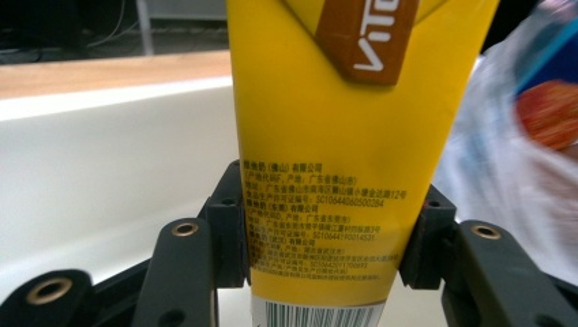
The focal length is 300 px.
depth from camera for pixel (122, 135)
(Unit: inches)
~5.3 inches
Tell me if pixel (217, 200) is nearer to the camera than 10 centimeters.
yes
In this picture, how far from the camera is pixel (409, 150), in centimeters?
~6.4 centimeters
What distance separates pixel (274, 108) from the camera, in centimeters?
~6.0 centimeters
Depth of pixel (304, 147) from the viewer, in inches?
~2.5 inches
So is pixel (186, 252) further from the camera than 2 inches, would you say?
yes
